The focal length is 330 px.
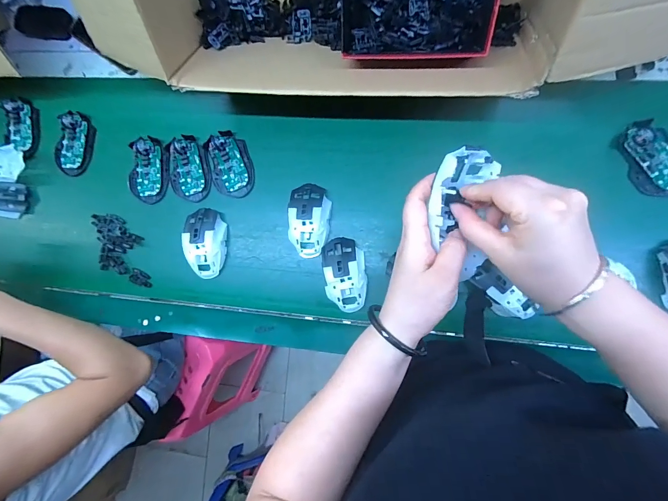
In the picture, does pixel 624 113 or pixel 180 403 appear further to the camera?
pixel 180 403

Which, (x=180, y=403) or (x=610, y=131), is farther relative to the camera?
(x=180, y=403)

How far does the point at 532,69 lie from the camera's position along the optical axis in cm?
41.1

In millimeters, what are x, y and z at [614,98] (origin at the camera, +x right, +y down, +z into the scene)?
(419, -227, 495)

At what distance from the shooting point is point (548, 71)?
1.273 feet

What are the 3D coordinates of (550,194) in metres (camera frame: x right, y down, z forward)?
(0.143, -0.037, 0.220)

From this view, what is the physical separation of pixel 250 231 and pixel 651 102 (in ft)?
2.114

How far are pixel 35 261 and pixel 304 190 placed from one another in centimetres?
52.0

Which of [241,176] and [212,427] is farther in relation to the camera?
[212,427]

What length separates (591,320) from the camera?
23.3 cm

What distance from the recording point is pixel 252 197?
22.35 inches

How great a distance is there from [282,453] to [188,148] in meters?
0.503

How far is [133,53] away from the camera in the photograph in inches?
18.67

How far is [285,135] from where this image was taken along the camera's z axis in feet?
1.869

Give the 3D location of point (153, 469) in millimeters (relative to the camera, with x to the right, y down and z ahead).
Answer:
(-787, 956, 1451)

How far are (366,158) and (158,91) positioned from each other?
1.366ft

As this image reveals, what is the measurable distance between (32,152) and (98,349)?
40.9 cm

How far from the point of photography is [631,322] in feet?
0.779

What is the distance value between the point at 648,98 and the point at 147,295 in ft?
2.827

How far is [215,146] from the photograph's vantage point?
572mm

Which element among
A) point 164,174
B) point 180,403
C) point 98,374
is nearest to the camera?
point 98,374

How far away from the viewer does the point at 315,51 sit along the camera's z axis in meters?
0.520

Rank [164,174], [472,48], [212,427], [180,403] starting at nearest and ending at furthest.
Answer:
[472,48]
[164,174]
[180,403]
[212,427]
